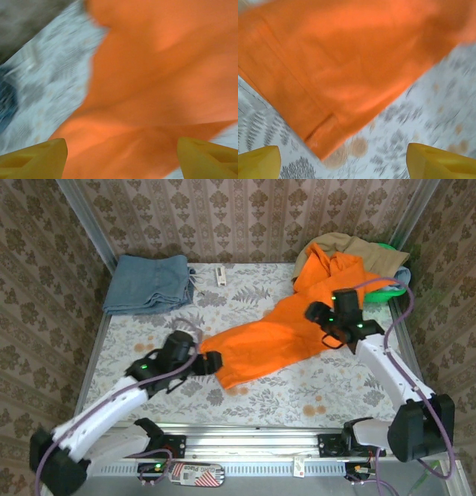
Lateral shift needed to align the end effector with the trousers seen at (x=346, y=56) in millimeters? Return JSON. Positive means right.
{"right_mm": 9}
what is distance of the trousers seen at (x=346, y=56) to the camera
Measure in millimeters. Return JSON.
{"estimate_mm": 261}
